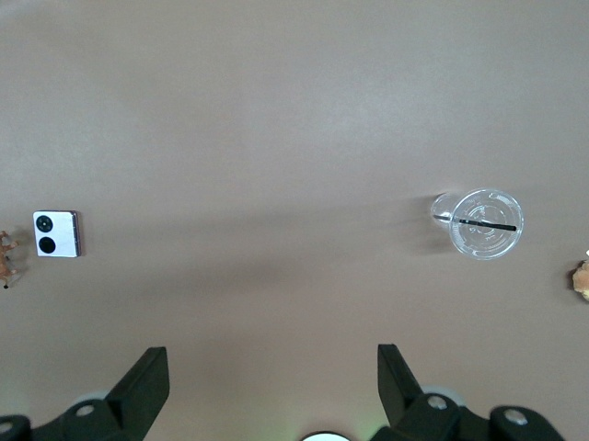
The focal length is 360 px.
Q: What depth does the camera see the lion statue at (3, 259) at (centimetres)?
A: About 65.8 cm from the camera.
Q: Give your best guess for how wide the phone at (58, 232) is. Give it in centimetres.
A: Close to 8.5 cm.
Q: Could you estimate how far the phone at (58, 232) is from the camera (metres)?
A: The depth is 0.653 m.
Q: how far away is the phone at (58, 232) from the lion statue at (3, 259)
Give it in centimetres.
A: 11.8 cm or so.
